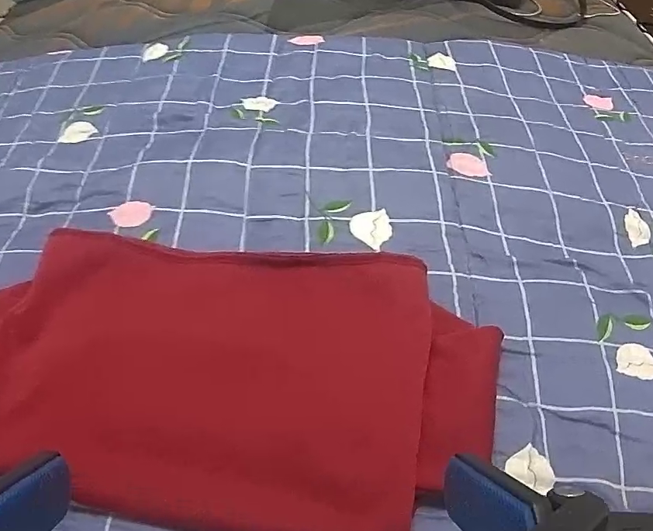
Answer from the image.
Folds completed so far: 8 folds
Q1. From where the camera stands, is the surface at x=333, y=376 or the surface at x=454, y=478 closer?
A1. The surface at x=454, y=478.

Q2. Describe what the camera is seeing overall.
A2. A piece of folded red fabric lies on a blue quilted cover with a white grid and pink and white flowers. Two blue-and-black gripper fingers show at the bottom edge. A darker, brownish fabric and part of a cable are visible along the top.

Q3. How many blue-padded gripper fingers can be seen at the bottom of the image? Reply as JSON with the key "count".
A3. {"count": 2}

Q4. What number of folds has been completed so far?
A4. 8 folds

Q5. camera to the blue flowered quilt @ x=521, y=187 distance pls
A5. 23.3 inches.

Q6. The red garment @ x=220, y=389 is how far from the blue flowered quilt @ x=521, y=187?
A6. 14.9 inches.

Q7. Depth estimate for the red garment @ x=220, y=389, please.
A7. 16.5 inches.

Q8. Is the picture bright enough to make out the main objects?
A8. Yes, it's well lit

